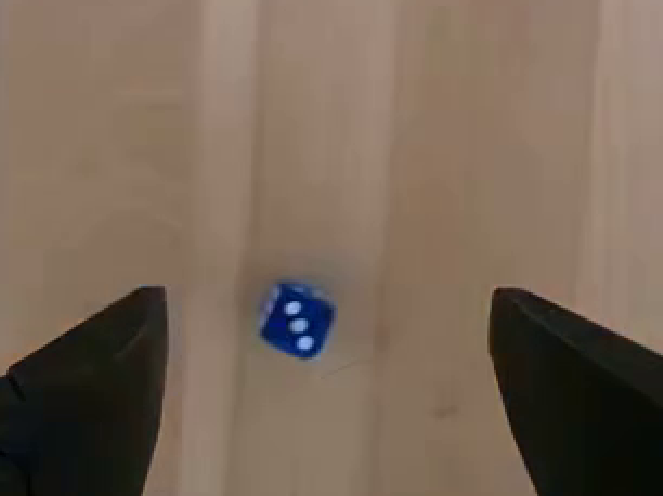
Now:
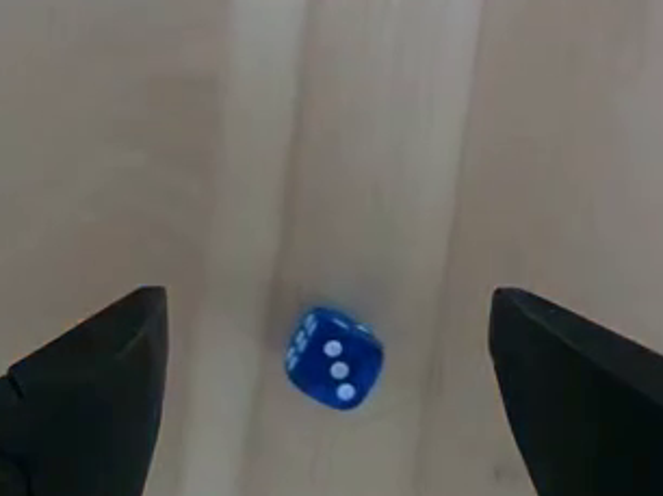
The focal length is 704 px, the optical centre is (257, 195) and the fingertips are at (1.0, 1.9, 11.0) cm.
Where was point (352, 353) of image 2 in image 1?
[310, 312]
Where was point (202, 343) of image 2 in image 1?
[191, 315]
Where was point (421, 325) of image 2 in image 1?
[367, 290]
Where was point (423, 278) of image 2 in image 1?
[366, 253]
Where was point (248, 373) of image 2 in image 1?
[229, 337]
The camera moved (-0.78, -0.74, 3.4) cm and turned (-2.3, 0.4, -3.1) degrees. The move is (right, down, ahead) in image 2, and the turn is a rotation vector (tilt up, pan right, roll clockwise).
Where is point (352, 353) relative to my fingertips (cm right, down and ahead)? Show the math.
Match in image 1: (310, 312)
Lens distortion: small
With the camera's turn undone = (310, 312) rotated by (2.3, -0.4, 3.1) degrees = (299, 286)
Parallax in y = 286 − 353 = -67 px
Pixels from centre = 286 − 195 = 91 px
Depth = (focal length × move down − pixels from centre × move ahead) / parallax = (704 × (-0.74) − 91 × 3.4) / (-67) = (-520.96 − 309.4) / (-67) = -830.36 / (-67) = 12.4 cm
Right of the camera = (x − centre x) × depth / focal length = (352 − 257) × 12.4 / 704 = 1.7 cm
Down from the camera = (y − centre y) × depth / focal length = (353 − 195) × 12.4 / 704 = 2.8 cm
Offset = (right, down, depth) − fingertips = (1.7, 2.8, 12.4) − (1.0, 1.9, 11.0) = (0.7, 0.9, 1.4) cm
Between the fingers? maybe
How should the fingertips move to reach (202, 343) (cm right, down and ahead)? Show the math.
Match in image 1: (191, 315)
Lens distortion: small
With the camera's turn undone = (191, 315) rotated by (2.3, -0.4, 3.1) degrees = (181, 282)
Parallax in y = 282 − 343 = -61 px
Pixels from centre = 282 − 195 = 87 px
Depth = (focal length × move down − pixels from centre × move ahead) / parallax = (704 × (-0.74) − 87 × 3.4) / (-61) = (-520.96 − 295.8) / (-61) = -816.76 / (-61) = 13.4 cm
Right of the camera = (x − centre x) × depth / focal length = (202 − 257) × 13.4 / 704 = -1.0 cm
Down from the camera = (y − centre y) × depth / focal length = (343 − 195) × 13.4 / 704 = 2.8 cm
Offset = (right, down, depth) − fingertips = (-1.0, 2.8, 13.4) − (1.0, 1.9, 11.0) = (-2.0, 0.9, 2.4) cm
Between the fingers? no
